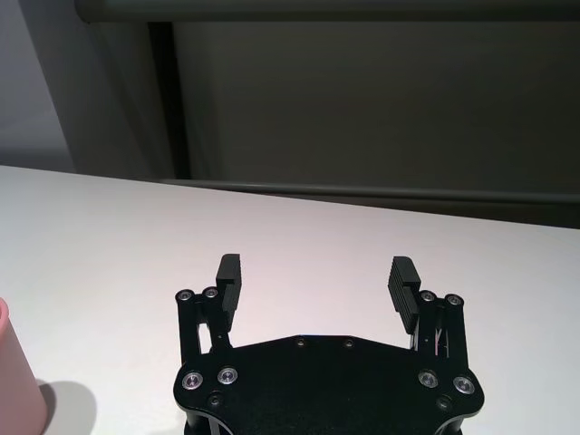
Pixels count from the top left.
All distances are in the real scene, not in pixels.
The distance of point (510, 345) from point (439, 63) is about 28.1 in.
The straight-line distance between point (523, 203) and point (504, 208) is 6.8 in.
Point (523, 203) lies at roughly 29.8 in from the camera.
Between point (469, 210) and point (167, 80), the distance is 33.6 in.
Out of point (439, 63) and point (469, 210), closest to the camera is point (439, 63).
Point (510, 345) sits 10.7 in from the camera.
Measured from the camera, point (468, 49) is 30.6 in away.
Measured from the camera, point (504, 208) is 36.2 in away.
